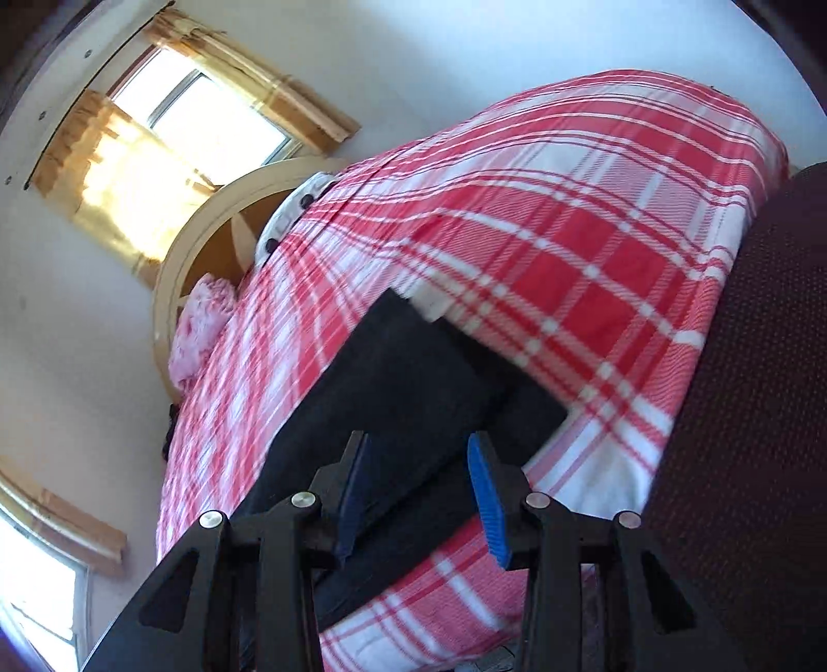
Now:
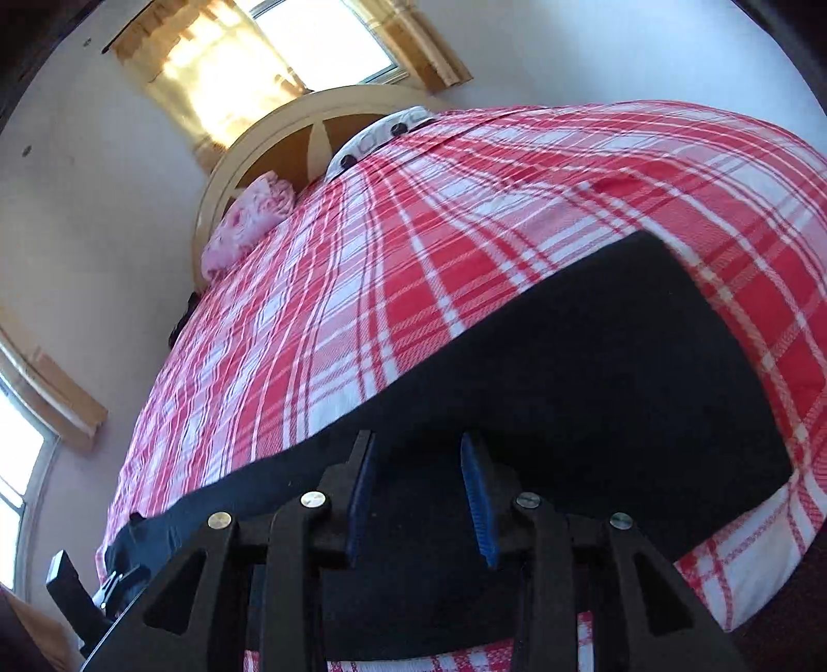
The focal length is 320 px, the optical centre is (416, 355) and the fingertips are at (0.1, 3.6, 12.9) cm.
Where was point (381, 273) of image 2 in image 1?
[297, 355]
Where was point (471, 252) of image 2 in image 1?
[339, 326]
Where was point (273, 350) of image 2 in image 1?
[244, 437]
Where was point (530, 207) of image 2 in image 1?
[375, 273]
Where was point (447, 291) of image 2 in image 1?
[325, 362]
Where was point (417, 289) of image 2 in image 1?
[312, 365]
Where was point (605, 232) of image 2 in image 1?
[412, 280]
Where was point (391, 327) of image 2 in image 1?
[299, 397]
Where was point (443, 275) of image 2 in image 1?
[325, 350]
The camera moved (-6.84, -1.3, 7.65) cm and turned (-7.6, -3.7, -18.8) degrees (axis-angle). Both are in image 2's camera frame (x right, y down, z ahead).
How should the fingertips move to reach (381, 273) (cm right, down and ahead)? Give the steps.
Same point in image 1: (297, 355)
Lens distortion: too large to triangulate
Depth ≈ 27.2 cm
Right of the camera ≈ -3.0 cm
Down from the camera ≈ -7.2 cm
Offset = (right, down, depth) - fingertips = (-3.0, -7.2, 27.2) - (0.1, 3.6, 12.9) = (-3.1, -10.8, 14.3) cm
Would the fingertips close on that exact spot? no
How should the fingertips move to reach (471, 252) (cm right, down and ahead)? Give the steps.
Same point in image 1: (339, 326)
Lens distortion: small
With the camera's turn undone = (339, 326) rotated by (7.6, 3.7, 18.8) degrees = (379, 263)
Parallax in x = 379 - 471 = -92 px
Pixels from centre = 379 - 416 = -37 px
Depth = (focal length * move right - pixels from centre * move ahead) / parallax = (320 * (-6.84) - (-37) * 7.65) / (-92) = (-2188.8 - (-283.05)) / (-92) = -1905.75 / (-92) = 20.7 cm
Right of the camera ≈ 3.7 cm
Down from the camera ≈ -7.1 cm
Offset = (right, down, depth) - fingertips = (3.7, -7.1, 20.7) - (0.1, 3.6, 12.9) = (3.6, -10.7, 7.8) cm
Would the fingertips close on that exact spot? no
